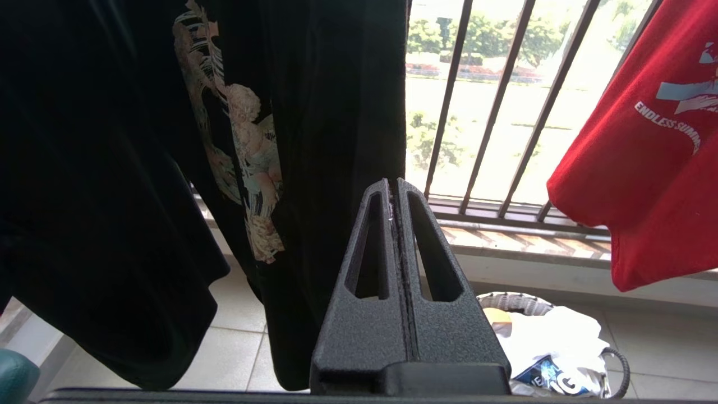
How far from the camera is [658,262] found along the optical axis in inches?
19.54

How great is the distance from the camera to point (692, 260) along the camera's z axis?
46.4 centimetres

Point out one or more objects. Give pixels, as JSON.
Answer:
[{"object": "black T-shirt", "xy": [141, 169]}]
